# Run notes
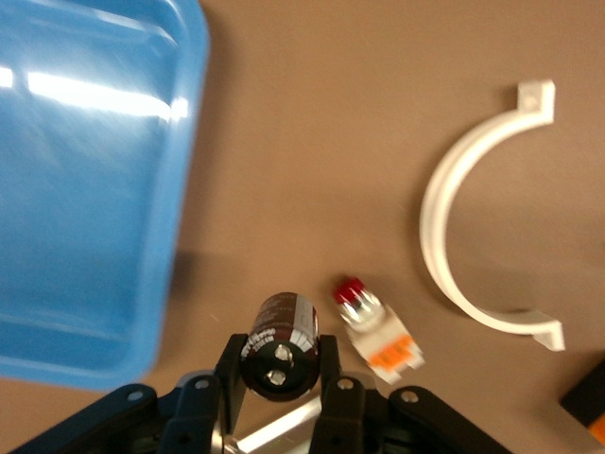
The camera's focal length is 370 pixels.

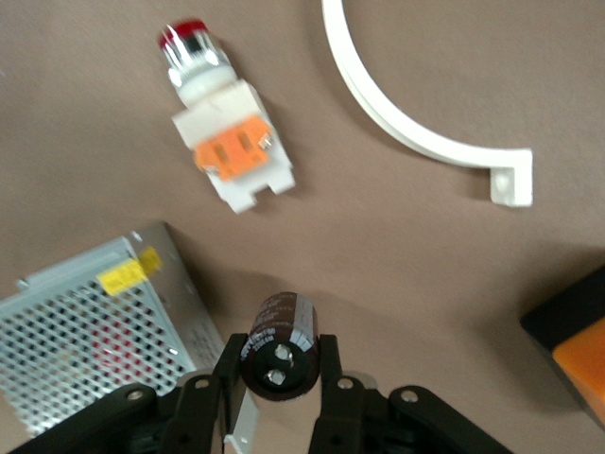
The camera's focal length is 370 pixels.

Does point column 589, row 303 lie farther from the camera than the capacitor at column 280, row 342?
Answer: yes
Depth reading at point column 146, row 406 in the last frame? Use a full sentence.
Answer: Point column 146, row 406 in the last frame has a depth from the camera of 10.7 centimeters.
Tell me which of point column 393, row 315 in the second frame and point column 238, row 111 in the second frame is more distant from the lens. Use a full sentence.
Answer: Between point column 393, row 315 in the second frame and point column 238, row 111 in the second frame, the greater distance from the camera belongs to point column 393, row 315 in the second frame.
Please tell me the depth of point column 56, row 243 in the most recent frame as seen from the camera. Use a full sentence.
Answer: As far as I can tell, point column 56, row 243 in the most recent frame is 20.3 centimeters from the camera.
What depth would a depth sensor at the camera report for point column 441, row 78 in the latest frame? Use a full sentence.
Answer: Point column 441, row 78 in the latest frame appears at a camera distance of 17.6 centimeters.
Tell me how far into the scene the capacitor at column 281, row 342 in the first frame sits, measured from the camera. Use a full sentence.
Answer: As far as I can tell, the capacitor at column 281, row 342 in the first frame is 13.4 centimeters from the camera.
